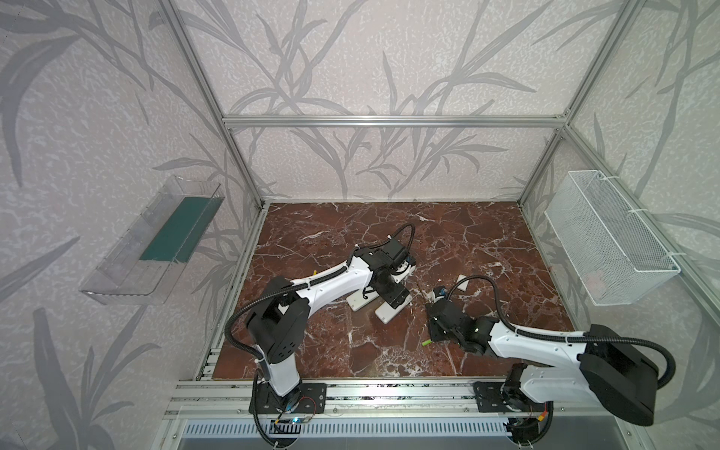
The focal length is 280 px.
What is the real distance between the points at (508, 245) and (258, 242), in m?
1.004
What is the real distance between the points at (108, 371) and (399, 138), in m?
1.036
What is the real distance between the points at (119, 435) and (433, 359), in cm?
77.3
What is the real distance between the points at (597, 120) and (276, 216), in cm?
121.6
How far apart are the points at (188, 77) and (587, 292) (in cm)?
129.9
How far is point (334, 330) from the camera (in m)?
0.883
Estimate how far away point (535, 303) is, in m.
0.942
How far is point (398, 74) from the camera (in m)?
0.876
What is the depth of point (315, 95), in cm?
92.4
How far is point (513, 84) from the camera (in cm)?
89.9
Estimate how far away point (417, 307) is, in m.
0.933
